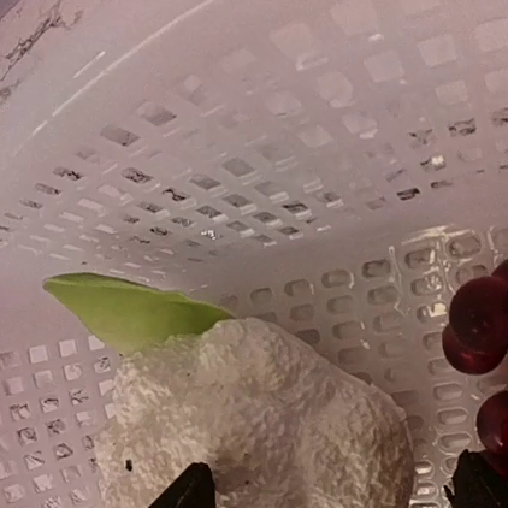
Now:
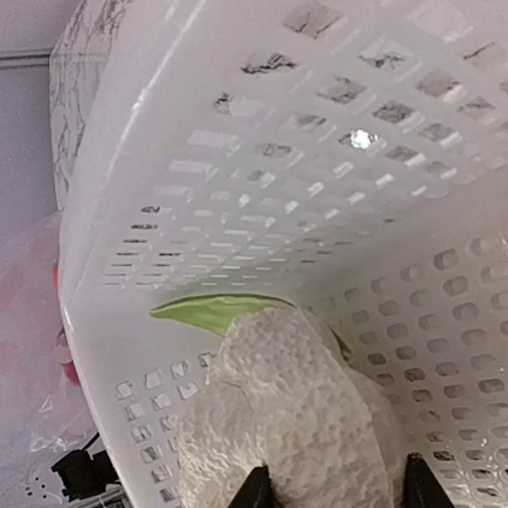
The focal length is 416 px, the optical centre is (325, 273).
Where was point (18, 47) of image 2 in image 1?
out of view
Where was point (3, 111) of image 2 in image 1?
out of view
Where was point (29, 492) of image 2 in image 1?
out of view
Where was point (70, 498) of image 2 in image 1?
out of view
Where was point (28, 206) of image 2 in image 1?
out of view
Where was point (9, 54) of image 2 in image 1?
out of view
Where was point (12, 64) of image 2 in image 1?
out of view
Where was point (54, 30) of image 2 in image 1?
out of view
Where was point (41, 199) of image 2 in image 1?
out of view
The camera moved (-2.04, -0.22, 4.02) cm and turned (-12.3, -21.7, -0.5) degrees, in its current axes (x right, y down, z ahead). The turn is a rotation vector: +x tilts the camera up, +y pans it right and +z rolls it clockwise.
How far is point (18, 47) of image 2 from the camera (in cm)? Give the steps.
Match in image 1: out of view, so can't triangulate
Depth ≈ 54.5 cm
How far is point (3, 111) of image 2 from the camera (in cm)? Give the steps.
Match in image 1: out of view, so can't triangulate
Depth ≈ 58.9 cm
